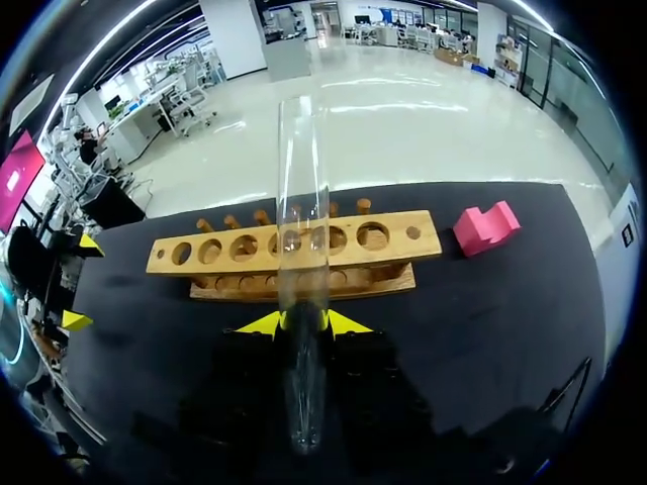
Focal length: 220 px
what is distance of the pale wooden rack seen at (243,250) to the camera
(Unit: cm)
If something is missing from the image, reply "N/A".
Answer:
The estimated depth of the pale wooden rack seen at (243,250) from the camera is 15.7 cm.
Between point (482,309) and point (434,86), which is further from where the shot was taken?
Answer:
Between point (434,86) and point (482,309), the object deeper in the scene is point (434,86).
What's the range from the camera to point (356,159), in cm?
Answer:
From the lens, point (356,159) is about 152.4 cm away.
